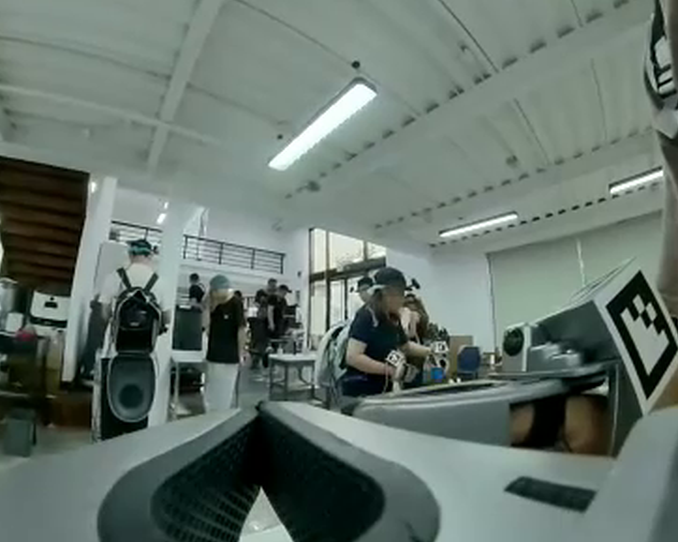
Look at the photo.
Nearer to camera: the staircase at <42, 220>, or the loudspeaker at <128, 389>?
the loudspeaker

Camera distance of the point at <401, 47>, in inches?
roughly 64.0in

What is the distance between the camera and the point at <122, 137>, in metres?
roughly 2.071m

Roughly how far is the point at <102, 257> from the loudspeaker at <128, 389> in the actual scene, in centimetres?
roughly 272.8cm

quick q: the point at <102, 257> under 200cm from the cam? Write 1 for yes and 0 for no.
0

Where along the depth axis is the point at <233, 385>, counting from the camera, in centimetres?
roughly 230.4cm

